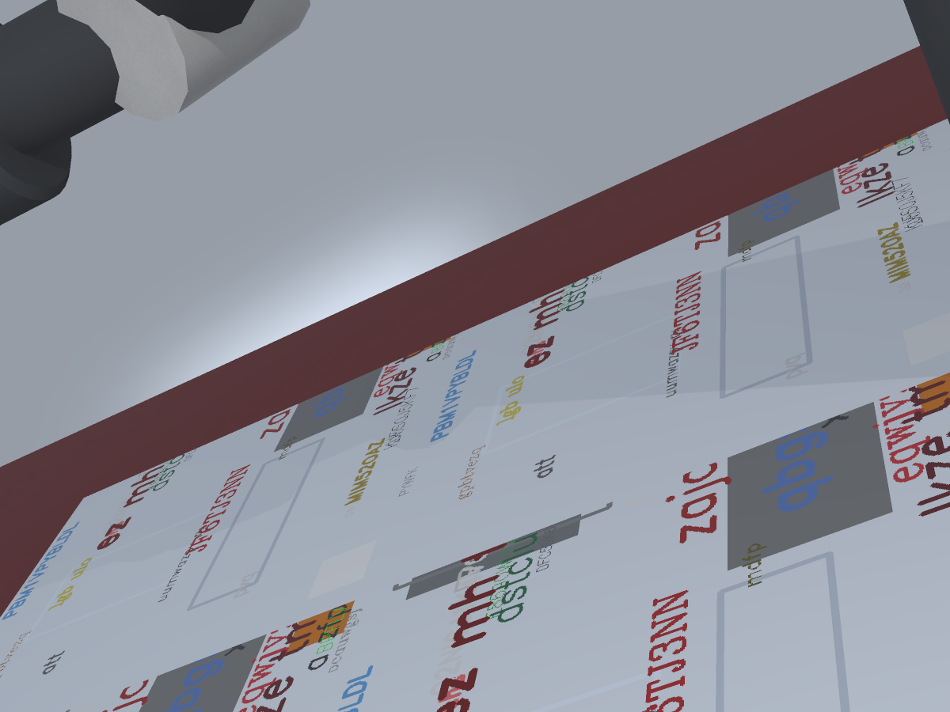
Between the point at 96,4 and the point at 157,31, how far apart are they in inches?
0.94

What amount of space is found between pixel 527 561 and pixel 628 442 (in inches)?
3.88

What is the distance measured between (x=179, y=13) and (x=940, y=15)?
0.307 meters

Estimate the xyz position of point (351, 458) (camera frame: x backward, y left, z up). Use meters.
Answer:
(-1.025, 0.081, -0.068)

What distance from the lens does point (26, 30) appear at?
473 mm

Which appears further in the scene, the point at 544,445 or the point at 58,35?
the point at 544,445

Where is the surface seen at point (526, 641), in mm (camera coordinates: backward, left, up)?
(-715, -24, -132)

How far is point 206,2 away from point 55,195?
0.357 feet

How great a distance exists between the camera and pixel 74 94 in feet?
1.557

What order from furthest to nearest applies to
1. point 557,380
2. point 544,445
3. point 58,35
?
point 557,380, point 544,445, point 58,35

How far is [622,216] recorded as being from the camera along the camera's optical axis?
14.049 ft

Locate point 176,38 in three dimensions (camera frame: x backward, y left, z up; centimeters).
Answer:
(-44.3, 8.5, 9.1)

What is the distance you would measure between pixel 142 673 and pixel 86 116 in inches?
19.53

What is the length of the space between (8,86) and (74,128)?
0.024 meters

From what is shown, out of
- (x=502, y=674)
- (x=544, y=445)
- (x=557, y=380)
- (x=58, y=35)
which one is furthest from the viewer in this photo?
(x=557, y=380)

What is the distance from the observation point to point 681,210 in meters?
4.084

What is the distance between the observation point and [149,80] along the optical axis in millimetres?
463

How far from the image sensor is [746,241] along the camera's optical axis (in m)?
1.001

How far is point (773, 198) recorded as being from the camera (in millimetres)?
1045

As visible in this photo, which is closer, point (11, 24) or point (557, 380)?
point (11, 24)

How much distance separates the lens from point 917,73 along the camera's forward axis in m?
4.064

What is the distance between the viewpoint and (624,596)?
70.6 cm

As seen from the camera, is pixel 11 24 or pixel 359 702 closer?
pixel 11 24
